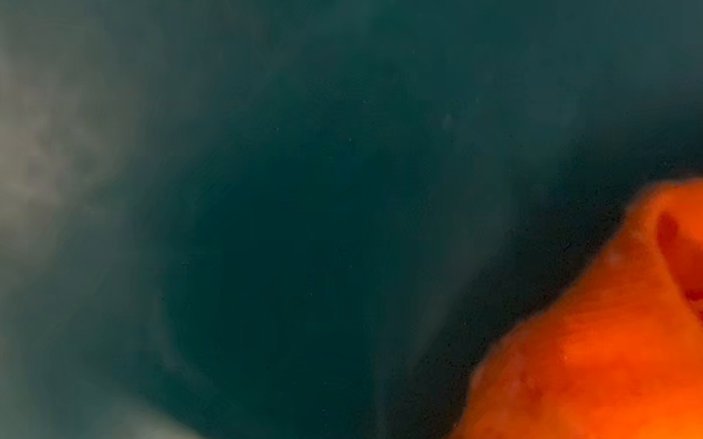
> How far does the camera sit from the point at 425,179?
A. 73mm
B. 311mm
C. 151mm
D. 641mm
A. 73mm
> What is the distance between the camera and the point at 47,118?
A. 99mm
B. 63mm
B. 63mm
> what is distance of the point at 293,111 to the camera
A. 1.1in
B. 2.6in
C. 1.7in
B. 2.6in
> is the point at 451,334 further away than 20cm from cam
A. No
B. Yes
A. No
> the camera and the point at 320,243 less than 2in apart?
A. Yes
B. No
B. No
